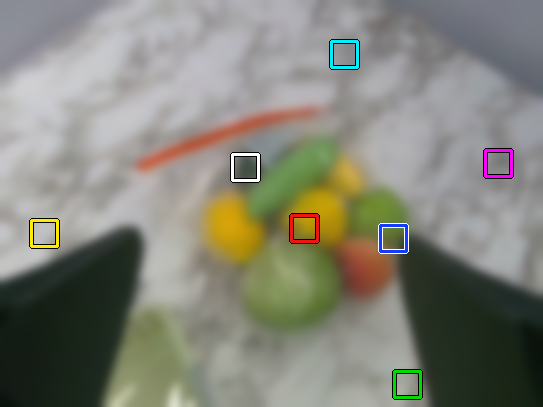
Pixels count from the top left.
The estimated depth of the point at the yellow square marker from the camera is 49.4 centimetres.
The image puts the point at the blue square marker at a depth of 46.5 centimetres.
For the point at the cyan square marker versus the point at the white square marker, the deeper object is the point at the cyan square marker.
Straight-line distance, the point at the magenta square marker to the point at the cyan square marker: 26.4 centimetres.
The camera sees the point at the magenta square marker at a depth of 58.0 centimetres.
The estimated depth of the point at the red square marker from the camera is 43.3 centimetres.
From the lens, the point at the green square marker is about 45.9 centimetres away.
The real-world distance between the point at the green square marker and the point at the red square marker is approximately 20.0 centimetres.
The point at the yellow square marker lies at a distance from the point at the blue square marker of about 38.3 centimetres.
